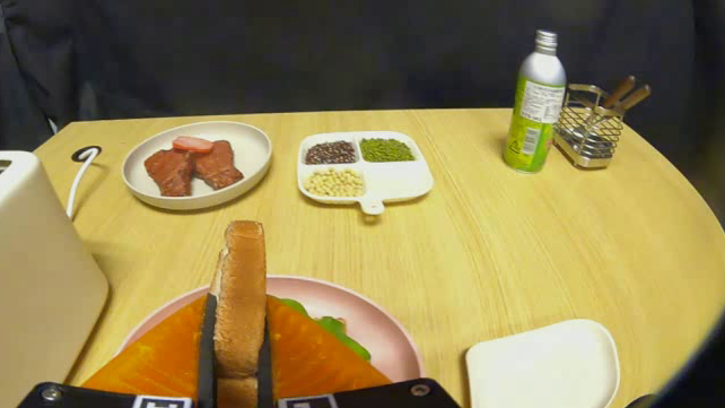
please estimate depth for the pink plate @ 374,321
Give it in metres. Approximately 0.258 m.
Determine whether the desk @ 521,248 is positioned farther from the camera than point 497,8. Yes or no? No
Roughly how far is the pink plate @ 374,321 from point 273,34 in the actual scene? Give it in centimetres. About 64.0 cm, straight-line.
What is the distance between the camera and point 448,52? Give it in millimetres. It's about 676 mm away.
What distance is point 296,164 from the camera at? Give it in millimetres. That's 499 mm.
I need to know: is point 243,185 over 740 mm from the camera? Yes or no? No
